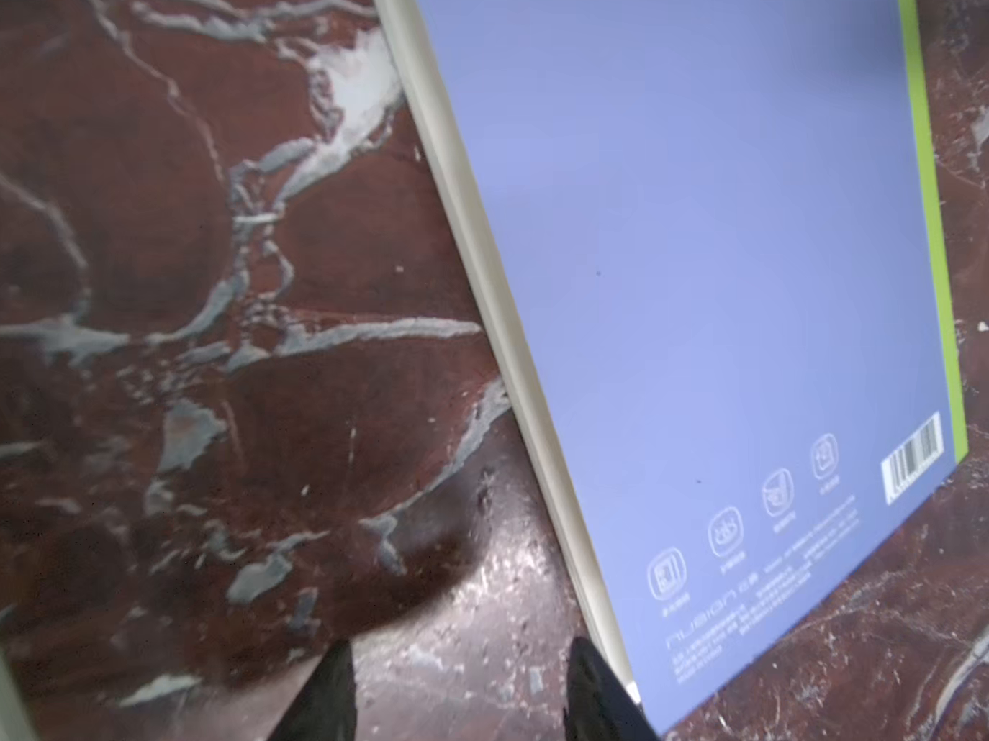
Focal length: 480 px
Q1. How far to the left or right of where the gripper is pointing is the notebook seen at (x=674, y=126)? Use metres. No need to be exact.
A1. right 0.05

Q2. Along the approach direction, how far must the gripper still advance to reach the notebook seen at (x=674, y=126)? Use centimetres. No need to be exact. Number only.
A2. 7

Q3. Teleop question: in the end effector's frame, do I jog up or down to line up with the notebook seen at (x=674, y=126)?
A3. up

